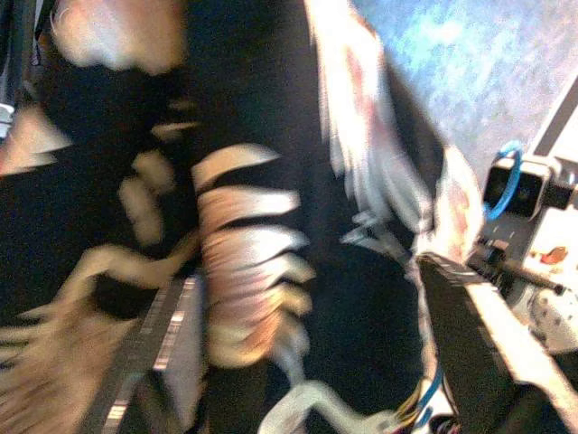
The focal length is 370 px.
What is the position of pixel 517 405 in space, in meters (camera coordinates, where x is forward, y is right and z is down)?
(0.064, 0.041, 0.034)

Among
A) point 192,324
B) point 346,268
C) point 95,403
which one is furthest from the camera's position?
point 346,268

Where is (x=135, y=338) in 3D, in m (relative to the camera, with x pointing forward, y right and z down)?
(0.072, -0.031, 0.025)

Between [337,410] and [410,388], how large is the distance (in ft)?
0.120

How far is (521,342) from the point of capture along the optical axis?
68mm

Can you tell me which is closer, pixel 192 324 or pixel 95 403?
pixel 95 403

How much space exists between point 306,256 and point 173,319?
0.152ft

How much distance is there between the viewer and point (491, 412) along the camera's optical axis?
0.070 m

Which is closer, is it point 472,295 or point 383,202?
point 472,295

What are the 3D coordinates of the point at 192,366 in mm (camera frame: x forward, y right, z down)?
(86, -23, 36)

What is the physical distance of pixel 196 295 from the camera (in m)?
0.087

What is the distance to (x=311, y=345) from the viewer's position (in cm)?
12.6

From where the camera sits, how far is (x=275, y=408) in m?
0.129

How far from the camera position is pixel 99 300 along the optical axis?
3.76 inches

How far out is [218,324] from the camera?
0.319ft

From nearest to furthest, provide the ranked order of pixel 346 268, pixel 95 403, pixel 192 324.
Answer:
1. pixel 95 403
2. pixel 192 324
3. pixel 346 268

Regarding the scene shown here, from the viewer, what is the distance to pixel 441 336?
0.091 m

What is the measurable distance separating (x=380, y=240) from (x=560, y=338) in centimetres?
31.3

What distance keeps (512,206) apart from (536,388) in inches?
10.70

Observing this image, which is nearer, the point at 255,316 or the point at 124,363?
the point at 124,363

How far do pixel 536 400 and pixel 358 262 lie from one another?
7.5 centimetres

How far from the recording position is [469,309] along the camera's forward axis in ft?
0.253

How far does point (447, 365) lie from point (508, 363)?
23mm
